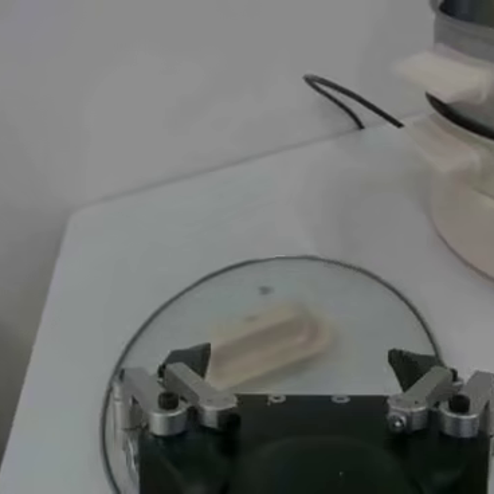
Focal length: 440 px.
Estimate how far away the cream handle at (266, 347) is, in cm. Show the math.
True span ~ 4.7 cm
Opposite edges: (253, 315), (276, 371)
Span in the image = sqrt((276 - 253)**2 + (371 - 315)**2) = 61 px
Depth = focal length * true span / span in the image = 440 * 4.7 / 61 = 33.9 cm
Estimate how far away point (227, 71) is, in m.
0.590
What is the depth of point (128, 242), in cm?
55.9
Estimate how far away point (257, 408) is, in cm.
16.0
